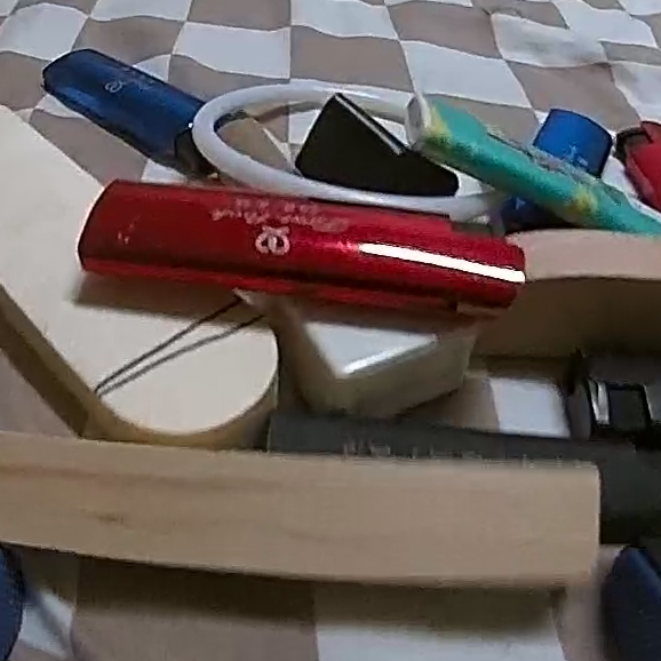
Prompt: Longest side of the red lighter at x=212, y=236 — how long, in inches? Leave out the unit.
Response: 3.2

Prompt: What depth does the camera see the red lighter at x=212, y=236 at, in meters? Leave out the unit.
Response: 0.124

